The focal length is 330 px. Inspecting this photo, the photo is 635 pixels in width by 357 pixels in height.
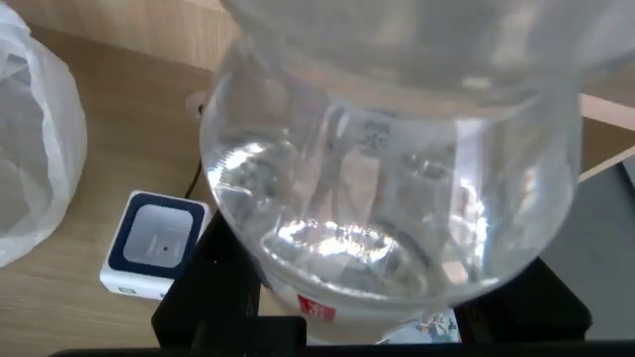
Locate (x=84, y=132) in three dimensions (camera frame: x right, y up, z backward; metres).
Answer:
(-0.315, 0.063, -0.436)

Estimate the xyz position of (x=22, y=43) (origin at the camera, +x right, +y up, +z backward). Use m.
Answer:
(-0.369, 0.170, -0.403)

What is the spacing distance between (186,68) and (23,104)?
0.813 feet

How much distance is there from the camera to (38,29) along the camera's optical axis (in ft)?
1.86

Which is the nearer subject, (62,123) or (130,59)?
(62,123)

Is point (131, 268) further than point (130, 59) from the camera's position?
No

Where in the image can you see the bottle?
(397, 178)

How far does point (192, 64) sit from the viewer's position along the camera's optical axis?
1.961 feet

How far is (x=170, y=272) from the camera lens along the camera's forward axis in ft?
1.20

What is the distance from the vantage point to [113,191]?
463 mm

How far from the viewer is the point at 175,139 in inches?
20.88

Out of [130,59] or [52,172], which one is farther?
[130,59]

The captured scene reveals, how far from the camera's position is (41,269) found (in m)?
0.39

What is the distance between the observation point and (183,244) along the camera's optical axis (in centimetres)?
38.5

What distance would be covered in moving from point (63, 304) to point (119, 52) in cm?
43.7

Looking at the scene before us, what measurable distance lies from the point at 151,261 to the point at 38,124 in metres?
0.28

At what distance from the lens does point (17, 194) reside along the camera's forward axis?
1.347ft

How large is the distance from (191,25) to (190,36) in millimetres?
22
